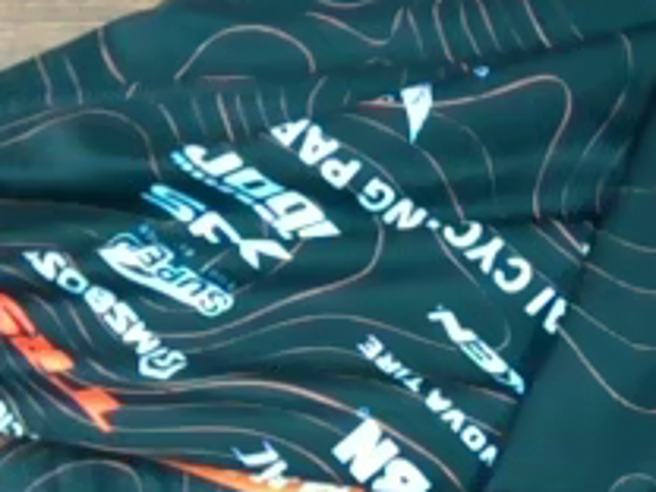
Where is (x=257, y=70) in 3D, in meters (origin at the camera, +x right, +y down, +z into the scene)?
(-0.027, -0.069, 0.425)

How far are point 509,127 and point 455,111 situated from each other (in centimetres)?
2.2

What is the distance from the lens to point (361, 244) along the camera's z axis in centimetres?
38.2

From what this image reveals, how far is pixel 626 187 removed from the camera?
0.365 metres

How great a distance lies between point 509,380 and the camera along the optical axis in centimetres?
34.9

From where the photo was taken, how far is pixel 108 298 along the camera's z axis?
15.39 inches

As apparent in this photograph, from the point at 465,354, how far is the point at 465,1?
0.490ft

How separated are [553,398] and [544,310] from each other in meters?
0.034

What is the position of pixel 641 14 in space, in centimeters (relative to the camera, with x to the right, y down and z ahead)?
(12.2, -8.9, 39.9)

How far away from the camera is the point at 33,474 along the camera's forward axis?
0.363m

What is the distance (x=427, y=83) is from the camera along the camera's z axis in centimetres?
40.6

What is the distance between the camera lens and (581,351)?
13.53 inches

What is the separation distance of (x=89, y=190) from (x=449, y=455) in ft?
0.582

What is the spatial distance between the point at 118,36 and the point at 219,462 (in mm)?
188

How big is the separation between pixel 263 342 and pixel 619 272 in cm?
12.9

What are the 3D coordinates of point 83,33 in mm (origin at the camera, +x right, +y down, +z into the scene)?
(-100, -87, 449)

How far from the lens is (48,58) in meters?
0.444

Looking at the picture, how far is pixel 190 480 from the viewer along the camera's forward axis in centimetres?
35.2
